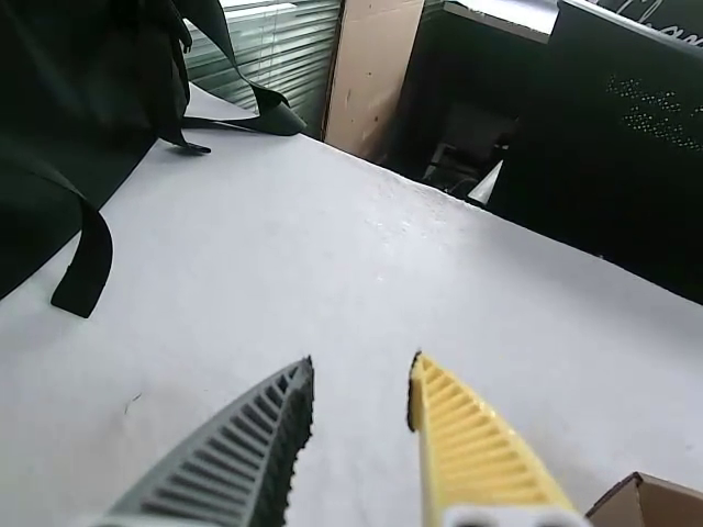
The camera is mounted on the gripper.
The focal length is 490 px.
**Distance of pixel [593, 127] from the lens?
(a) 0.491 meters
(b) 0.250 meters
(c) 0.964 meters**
(a)

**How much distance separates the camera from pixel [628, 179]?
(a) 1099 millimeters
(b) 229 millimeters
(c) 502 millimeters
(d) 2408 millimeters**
(c)

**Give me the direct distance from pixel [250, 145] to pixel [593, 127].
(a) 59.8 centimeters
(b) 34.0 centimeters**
(b)

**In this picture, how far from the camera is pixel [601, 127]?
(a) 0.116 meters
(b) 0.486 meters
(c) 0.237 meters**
(b)

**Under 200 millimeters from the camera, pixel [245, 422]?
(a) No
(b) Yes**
(b)

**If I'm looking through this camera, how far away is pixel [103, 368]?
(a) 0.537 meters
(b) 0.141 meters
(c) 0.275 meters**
(c)

